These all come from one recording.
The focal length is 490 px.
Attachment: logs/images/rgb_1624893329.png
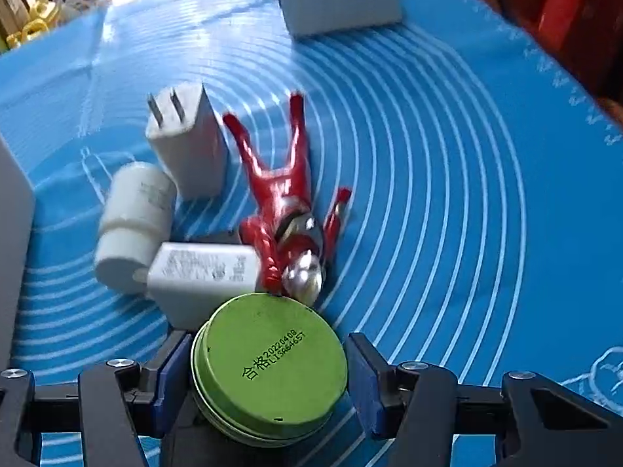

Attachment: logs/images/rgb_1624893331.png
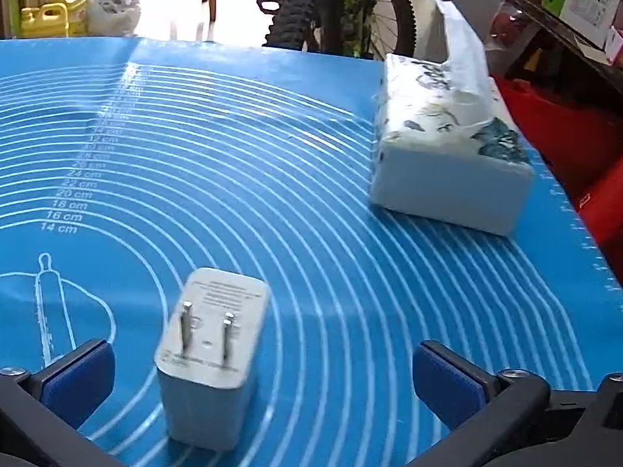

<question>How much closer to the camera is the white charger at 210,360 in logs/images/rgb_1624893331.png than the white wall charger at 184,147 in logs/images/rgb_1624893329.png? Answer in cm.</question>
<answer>10.8 cm</answer>
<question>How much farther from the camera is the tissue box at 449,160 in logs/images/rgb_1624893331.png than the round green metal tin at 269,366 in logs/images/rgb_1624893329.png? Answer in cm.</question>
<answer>12.8 cm</answer>
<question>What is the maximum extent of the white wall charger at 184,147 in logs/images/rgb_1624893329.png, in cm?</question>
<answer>approx. 6.9 cm</answer>
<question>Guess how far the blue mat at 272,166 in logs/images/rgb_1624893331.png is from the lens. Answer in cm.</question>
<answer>approx. 30.4 cm</answer>
